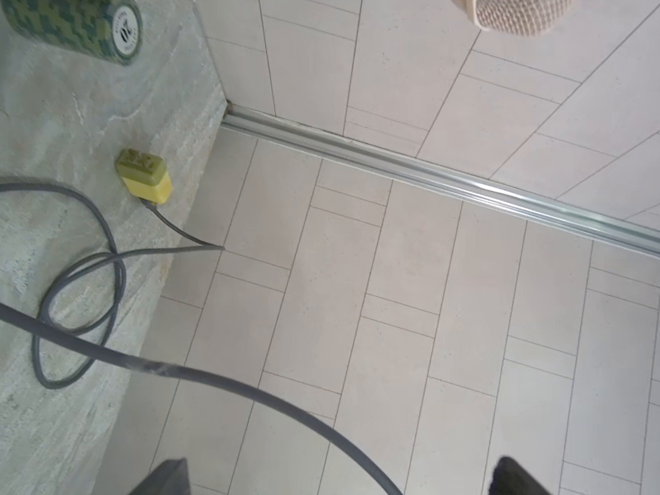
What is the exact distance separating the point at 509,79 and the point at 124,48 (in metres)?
0.400

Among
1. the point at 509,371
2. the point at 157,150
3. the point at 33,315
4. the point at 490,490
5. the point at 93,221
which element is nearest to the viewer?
the point at 490,490

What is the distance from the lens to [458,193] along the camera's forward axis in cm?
66.4

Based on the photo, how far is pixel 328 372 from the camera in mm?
602

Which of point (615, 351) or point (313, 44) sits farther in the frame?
point (615, 351)

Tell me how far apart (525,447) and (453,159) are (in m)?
0.446

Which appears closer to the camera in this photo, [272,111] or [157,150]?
[157,150]

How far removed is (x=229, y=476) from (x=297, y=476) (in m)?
0.100

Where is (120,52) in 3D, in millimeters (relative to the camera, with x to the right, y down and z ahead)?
(-132, -115, 246)

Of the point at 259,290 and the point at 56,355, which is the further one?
the point at 259,290

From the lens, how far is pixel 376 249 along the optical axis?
647 mm

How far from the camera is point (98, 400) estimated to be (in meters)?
0.450

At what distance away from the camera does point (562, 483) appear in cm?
58.9

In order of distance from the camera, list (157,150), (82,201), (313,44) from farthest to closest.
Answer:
(313,44)
(157,150)
(82,201)

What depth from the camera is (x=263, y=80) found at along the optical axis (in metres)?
0.579

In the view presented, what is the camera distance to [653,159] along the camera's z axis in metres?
0.494

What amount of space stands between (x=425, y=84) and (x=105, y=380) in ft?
1.707

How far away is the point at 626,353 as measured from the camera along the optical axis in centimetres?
63.6

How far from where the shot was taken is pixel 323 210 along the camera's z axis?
2.148 feet

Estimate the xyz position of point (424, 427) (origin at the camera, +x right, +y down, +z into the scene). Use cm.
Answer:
(14.8, 26.5, 59.4)

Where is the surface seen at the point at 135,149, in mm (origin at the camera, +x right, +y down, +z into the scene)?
(-199, -94, 398)

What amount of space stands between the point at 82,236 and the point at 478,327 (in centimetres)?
56.4

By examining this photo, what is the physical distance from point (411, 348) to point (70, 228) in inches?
19.07
